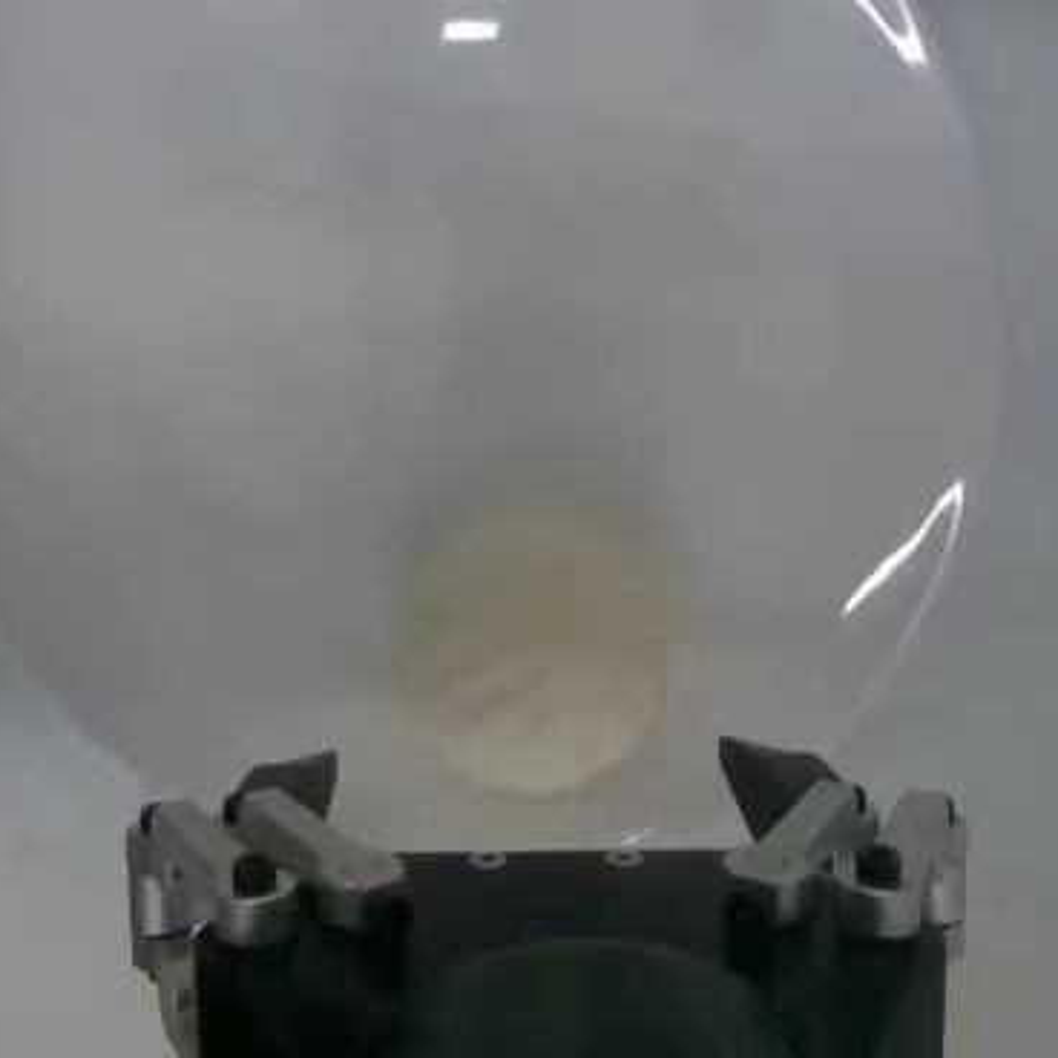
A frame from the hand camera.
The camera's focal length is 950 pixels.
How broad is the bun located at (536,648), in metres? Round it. About 0.08 meters.
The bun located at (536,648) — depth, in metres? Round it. About 0.28 meters.
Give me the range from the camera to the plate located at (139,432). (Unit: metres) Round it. About 0.25 meters.
